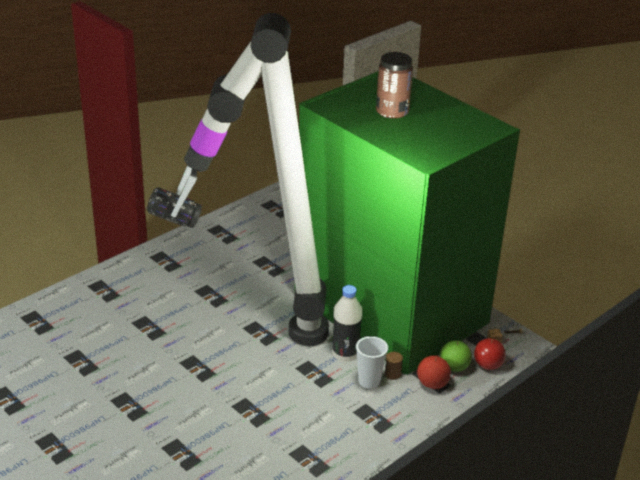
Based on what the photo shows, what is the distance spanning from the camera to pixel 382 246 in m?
2.496

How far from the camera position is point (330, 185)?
255.6 centimetres

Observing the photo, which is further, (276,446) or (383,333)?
(383,333)

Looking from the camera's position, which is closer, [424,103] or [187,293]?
[424,103]

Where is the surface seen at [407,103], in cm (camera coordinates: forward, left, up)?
(247.7, -19.7, 30.7)

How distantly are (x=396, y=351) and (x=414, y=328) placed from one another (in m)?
0.097

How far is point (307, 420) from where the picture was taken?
248.5 centimetres

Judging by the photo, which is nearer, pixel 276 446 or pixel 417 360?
pixel 276 446

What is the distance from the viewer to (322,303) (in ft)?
8.596

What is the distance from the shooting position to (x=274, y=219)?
10.286 feet

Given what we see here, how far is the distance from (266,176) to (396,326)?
2.608 m

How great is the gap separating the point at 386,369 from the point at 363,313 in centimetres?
14.8

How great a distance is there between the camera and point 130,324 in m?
2.738

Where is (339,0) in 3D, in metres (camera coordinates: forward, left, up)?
(5.663, -0.100, 1.231)

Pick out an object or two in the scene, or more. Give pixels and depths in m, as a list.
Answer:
- cup (371, 361): 2.517 m
- jar (167, 204): 2.501 m

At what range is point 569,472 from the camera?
251.2 cm

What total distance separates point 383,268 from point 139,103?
336.6 centimetres

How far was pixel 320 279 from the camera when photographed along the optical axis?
105.42 inches
